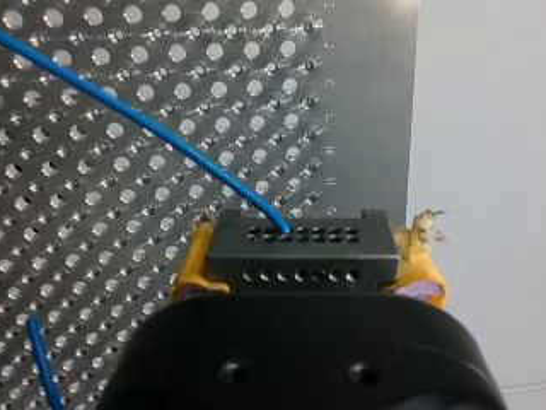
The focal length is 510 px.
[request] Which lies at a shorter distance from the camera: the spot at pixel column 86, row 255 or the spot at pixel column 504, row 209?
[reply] spot at pixel column 86, row 255
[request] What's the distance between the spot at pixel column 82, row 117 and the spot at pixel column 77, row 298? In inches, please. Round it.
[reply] 5
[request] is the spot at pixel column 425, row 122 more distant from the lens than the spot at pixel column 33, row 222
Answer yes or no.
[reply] Yes
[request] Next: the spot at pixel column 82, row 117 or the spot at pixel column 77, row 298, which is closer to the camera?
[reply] spot at pixel column 82, row 117
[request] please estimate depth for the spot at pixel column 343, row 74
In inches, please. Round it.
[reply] 12
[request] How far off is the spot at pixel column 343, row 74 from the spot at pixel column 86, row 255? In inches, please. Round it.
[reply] 8
